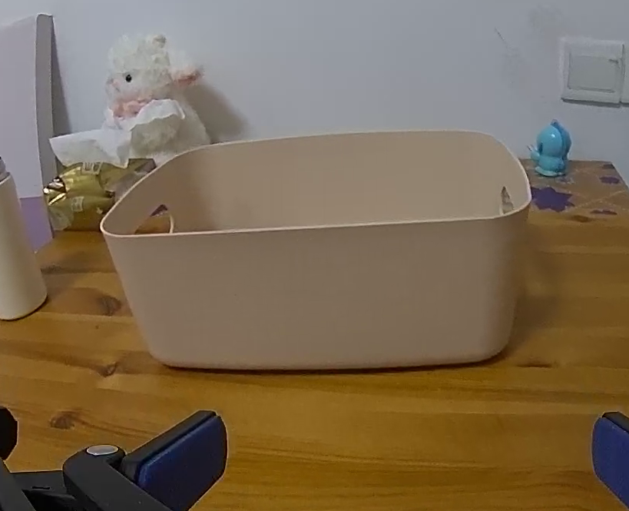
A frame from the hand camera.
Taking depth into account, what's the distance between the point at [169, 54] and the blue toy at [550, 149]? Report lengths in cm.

About 52.9 cm.

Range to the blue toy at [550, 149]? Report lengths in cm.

About 68.0 cm.

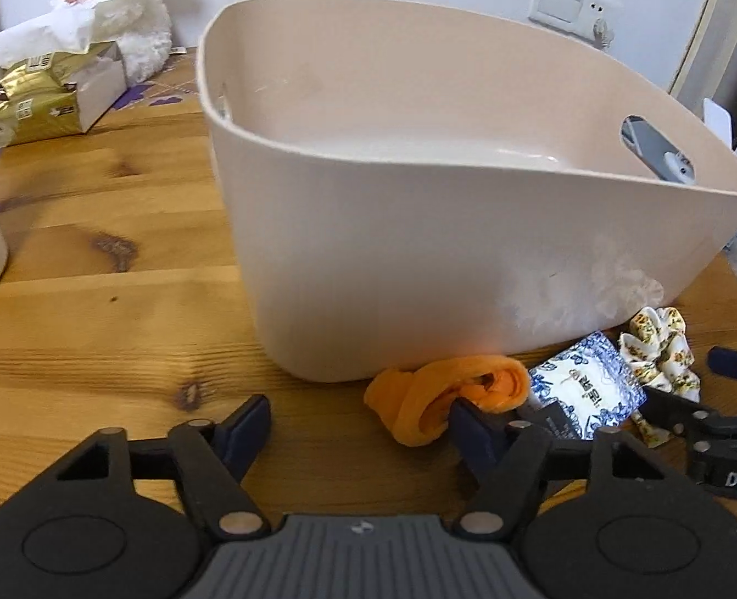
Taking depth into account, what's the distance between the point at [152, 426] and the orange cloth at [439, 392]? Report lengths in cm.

About 11.7 cm.

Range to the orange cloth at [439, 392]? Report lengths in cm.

About 14.5 cm.

